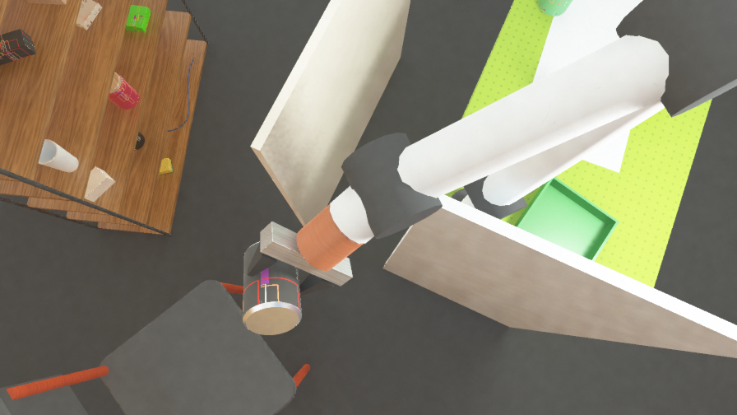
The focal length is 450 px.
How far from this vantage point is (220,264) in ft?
5.96

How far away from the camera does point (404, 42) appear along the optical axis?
2056mm

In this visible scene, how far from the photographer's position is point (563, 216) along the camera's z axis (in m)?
1.02

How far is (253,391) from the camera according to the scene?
1287 millimetres

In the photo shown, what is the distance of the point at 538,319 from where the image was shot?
1279 millimetres

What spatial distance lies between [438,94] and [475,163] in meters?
1.64

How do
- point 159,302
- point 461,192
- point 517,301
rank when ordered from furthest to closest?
point 159,302 → point 517,301 → point 461,192

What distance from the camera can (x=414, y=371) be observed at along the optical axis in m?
1.75

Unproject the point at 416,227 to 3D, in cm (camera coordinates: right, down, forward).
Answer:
(9.3, 3.9, 86.3)

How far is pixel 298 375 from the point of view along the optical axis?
1467 millimetres

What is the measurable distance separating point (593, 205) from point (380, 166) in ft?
2.32

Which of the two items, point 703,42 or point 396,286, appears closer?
point 703,42

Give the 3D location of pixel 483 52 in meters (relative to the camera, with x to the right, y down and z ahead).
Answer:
(0.527, -0.713, 2.056)

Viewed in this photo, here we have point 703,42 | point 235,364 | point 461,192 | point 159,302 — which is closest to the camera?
point 703,42

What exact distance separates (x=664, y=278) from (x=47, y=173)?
2242 millimetres

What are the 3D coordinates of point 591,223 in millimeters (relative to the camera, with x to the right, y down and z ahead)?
(508, 36, 1017)

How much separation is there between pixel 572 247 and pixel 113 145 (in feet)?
4.65

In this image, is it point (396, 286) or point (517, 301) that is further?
point (396, 286)

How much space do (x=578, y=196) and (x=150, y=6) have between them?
1548mm

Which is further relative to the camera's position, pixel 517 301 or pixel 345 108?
pixel 345 108

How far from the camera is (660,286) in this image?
1.85 meters

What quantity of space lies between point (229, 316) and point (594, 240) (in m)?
1.01

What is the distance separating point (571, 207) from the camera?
1024mm
